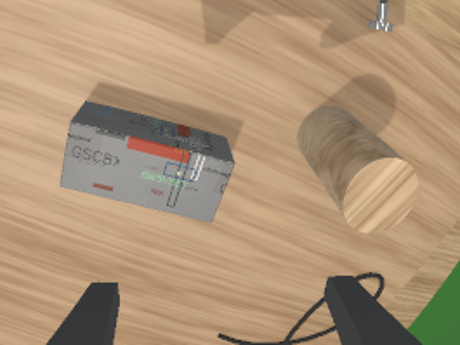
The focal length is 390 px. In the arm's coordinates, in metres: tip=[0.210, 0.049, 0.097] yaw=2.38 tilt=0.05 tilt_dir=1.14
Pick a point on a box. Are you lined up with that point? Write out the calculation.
Box: pixel (146, 162)
Where the gripper would land: (195, 111)
Gap right in the picture ~ -0.027 m
Gap up in the picture ~ -0.013 m
Picture right, in the arm's axes = (cos(yaw), sin(yaw)) = (cos(2.38), sin(2.38)) = (-0.724, 0.690)
Picture up, in the arm's axes = (-sin(yaw), cos(yaw)) = (-0.690, -0.724)
Move = gap right * picture right + gap up * picture up = -0.027 * (-0.724, 0.690) + (-0.013) * (-0.690, -0.724) = (0.029, -0.009) m
Target = tip + move = (0.210, 0.049) + (0.029, -0.009) = (0.239, 0.040) m
Distance to move = sqrt(0.029**2 + (-0.009)**2) = 0.030 m
Lined up (within 0.02 m)? 0.030 >= 0.02, so no
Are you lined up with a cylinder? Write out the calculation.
Cylinder: pixel (358, 169)
Where the gripper would land: (195, 111)
Gap right in the picture ~ 0.069 m
Gap up in the picture ~ -0.001 m
Picture right, in the arm's axes = (cos(yaw), sin(yaw)) = (cos(2.38), sin(2.38)) = (-0.724, 0.690)
Picture up, in the arm's axes = (-sin(yaw), cos(yaw)) = (-0.690, -0.724)
Move = gap right * picture right + gap up * picture up = 0.069 * (-0.724, 0.690) + (-0.001) * (-0.690, -0.724) = (-0.049, 0.048) m
Target = tip + move = (0.210, 0.049) + (-0.049, 0.048) = (0.161, 0.097) m
Distance to move = sqrt((-0.049)**2 + 0.048**2) = 0.069 m
Lined up (within 0.02 m)? 0.069 >= 0.02, so no
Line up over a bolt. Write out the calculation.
Bolt: pixel (382, 7)
Where the gripper would land: (195, 111)
Gap right in the picture ~ 0.106 m
Gap up in the picture ~ 0.070 m
Picture right, in the arm's axes = (cos(yaw), sin(yaw)) = (cos(2.38), sin(2.38)) = (-0.724, 0.690)
Picture up, in the arm's axes = (-sin(yaw), cos(yaw)) = (-0.690, -0.724)
Move = gap right * picture right + gap up * picture up = 0.106 * (-0.724, 0.690) + 0.070 * (-0.690, -0.724) = (-0.125, 0.022) m
Target = tip + move = (0.210, 0.049) + (-0.125, 0.022) = (0.085, 0.071) m
Distance to move = sqrt((-0.125)**2 + 0.022**2) = 0.127 m
Lined up already (within 0.02 m)? 0.127 >= 0.02, so no
